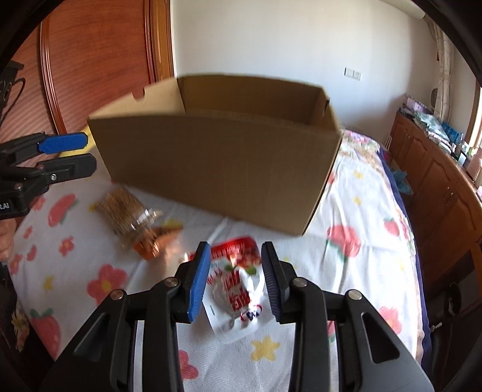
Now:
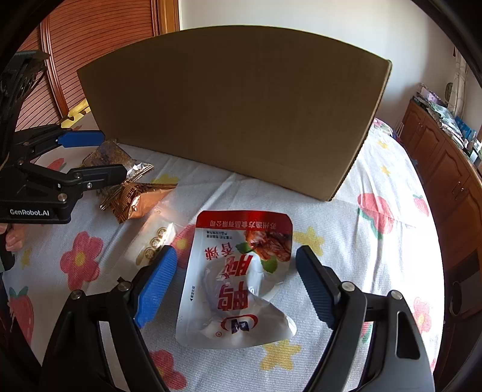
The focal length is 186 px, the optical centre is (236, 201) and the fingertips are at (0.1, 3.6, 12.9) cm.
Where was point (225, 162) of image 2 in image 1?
[217, 207]
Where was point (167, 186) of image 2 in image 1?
[175, 229]
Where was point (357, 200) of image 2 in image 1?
[327, 232]
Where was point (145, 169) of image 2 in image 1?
[157, 215]
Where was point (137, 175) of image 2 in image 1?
[150, 221]
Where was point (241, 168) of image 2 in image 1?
[231, 211]
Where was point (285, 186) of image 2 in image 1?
[266, 226]
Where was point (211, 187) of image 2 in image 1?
[209, 229]
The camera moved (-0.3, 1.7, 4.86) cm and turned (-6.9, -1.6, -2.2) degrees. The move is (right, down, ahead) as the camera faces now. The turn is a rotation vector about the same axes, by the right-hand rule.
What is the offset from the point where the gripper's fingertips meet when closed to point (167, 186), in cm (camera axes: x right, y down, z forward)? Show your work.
In image 1: (175, 229)
Lens distortion: too large to triangulate
Depth by eye ≈ 14.6 cm
Right of the camera ≈ -5.7 cm
Down from the camera ≈ -1.3 cm
From the fingertips = (right, down, depth) - fingertips = (-5.7, -1.3, 14.6) - (0.1, 3.6, 12.9) = (-5.8, -4.9, 1.7) cm
Would closing now pinch that exact spot? no
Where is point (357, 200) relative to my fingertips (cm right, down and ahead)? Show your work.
In image 1: (327, 232)
Lens distortion: too large to triangulate
Depth by eye ≈ 14.5 cm
Right of the camera ≈ 11.2 cm
Down from the camera ≈ -0.1 cm
From the fingertips = (right, down, depth) - fingertips = (11.2, -0.1, 14.5) - (0.1, 3.6, 12.9) = (11.1, -3.7, 1.6) cm
Would closing now pinch that exact spot? no
